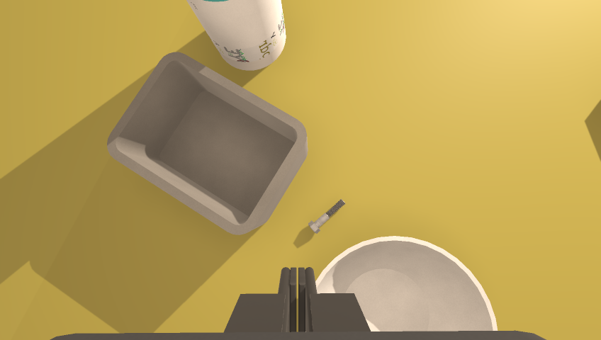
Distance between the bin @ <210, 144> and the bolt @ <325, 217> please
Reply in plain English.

The distance is about 11.7 cm.

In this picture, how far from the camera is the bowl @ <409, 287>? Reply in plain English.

That's 20.9 cm.

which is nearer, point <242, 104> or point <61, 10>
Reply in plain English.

Point <242, 104> sits closer.

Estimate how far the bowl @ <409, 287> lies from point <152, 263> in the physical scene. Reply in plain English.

roughly 21.2 cm

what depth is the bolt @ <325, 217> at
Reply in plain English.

Its depth is about 21.4 cm.

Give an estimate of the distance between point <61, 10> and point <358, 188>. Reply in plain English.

My estimate is 32.5 cm.

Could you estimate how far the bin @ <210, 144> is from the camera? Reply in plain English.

23.0 cm, roughly.

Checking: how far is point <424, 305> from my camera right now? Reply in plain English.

20.7 cm, roughly.

